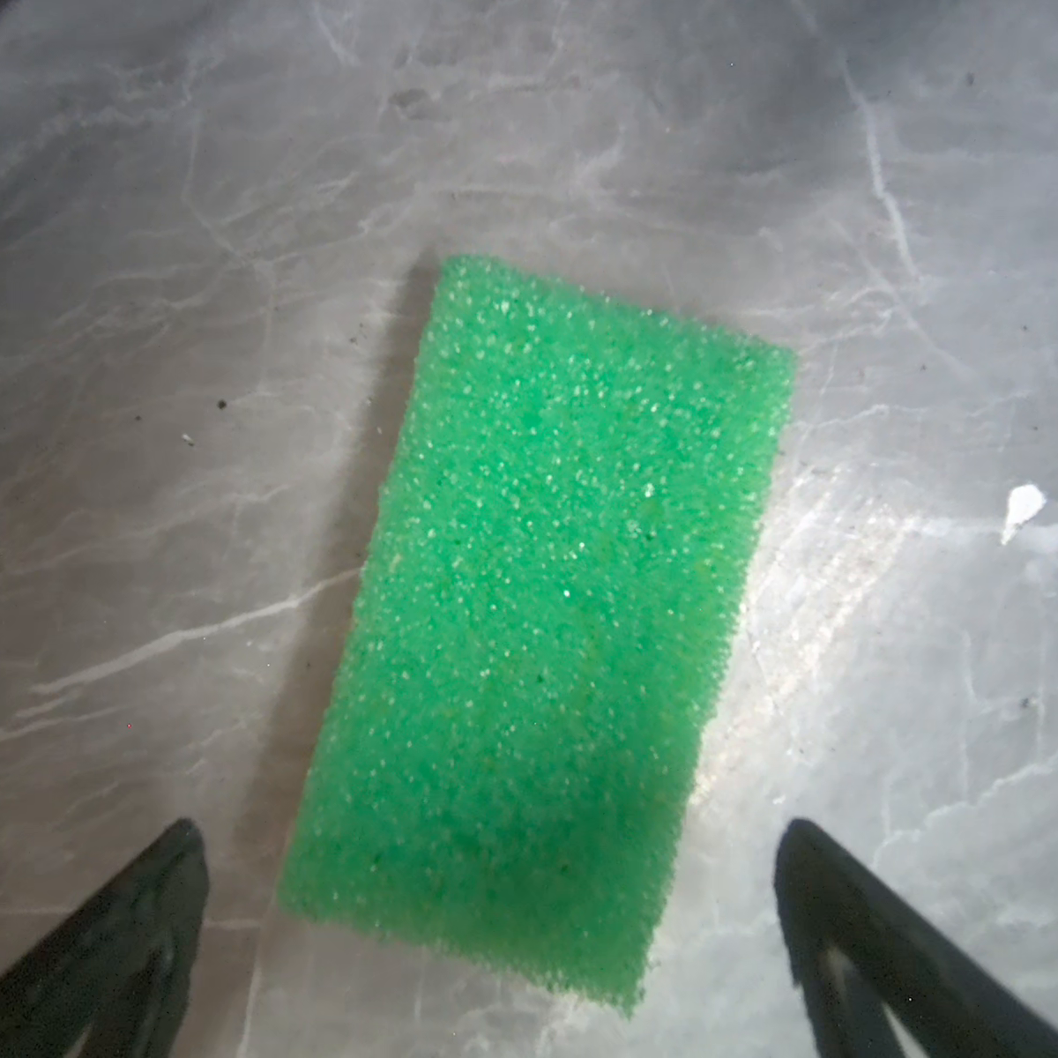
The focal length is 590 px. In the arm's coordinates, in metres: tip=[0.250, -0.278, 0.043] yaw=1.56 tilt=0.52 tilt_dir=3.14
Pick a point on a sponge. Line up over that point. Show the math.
Sponge: pixel (576, 487)
Spot straight below the gripper: (488, 822)
Offset right in the image ≈ 0.016 m
Offset up in the image ≈ 0.057 m
Image right, in the arm's axes = (cos(yaw), sin(yaw)) = (cos(1.56), sin(1.56)) = (0.011, 1.000)
Image up, in the arm's axes = (-sin(yaw), cos(yaw)) = (-1.000, 0.011)
Move = offset right × image right + offset up × image up = 0.016 × (0.011, 1.000) + 0.057 × (-1.000, 0.011) = (-0.057, 0.017) m
New position = tip + move = (0.250, -0.278) + (-0.057, 0.017) = (0.193, -0.261) m
Distance to move = √((-0.057)² + 0.017²) = 0.059 m
Lined up already (within 0.02 m)? 0.059 ≥ 0.02, so no
